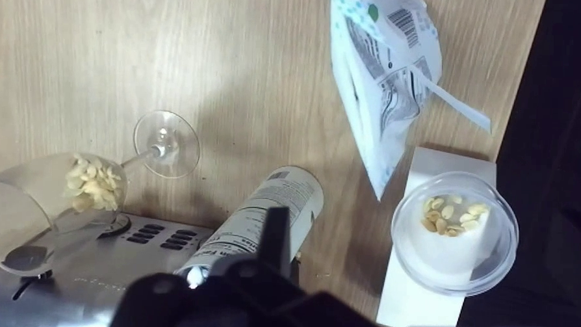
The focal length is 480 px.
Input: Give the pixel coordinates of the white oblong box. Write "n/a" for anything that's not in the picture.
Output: (415, 305)
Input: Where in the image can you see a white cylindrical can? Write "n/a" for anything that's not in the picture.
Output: (249, 220)
